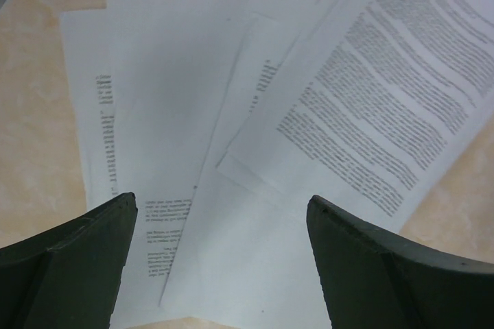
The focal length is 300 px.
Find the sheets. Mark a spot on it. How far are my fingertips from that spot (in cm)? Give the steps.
Where the fingertips would meet: pixel (218, 203), depth ≈ 14.9 cm
Sheets: pixel (217, 227), depth ≈ 28.9 cm
Ahead = object depth − fingertip depth = 28.9 − 14.9 = 14.0 cm
Right of the fingertips ≈ 0.0 cm
Down from the fingertips ≈ 4.2 cm
Distance = √(ahead² + right² + down²) = √(14.0² + 0.0² + 4.2²) = 14.6 cm
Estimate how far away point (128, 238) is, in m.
0.14
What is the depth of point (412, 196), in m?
0.32
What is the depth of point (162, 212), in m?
0.28
